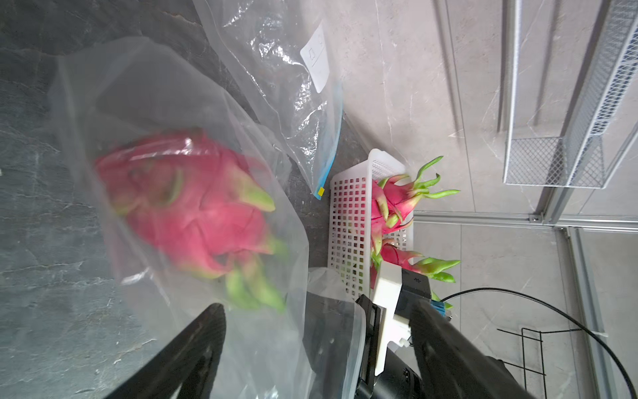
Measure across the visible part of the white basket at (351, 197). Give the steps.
Physical size: about 21.9 cm
Opposite edges: (340, 274), (376, 149)
Size in the image = sqrt((376 - 340)^2 + (274 - 149)^2) = 130 px
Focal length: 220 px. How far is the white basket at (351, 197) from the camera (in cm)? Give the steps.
Distance from the camera = focal length * physical size / size in the image = 220 * 21.9 / 130 = 37.1 cm
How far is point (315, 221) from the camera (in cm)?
42.0
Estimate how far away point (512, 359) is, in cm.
65.1
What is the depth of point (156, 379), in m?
0.061
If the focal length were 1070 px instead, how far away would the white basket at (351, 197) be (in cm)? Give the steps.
Distance from the camera = focal length * physical size / size in the image = 1070 * 21.9 / 130 = 180.3 cm
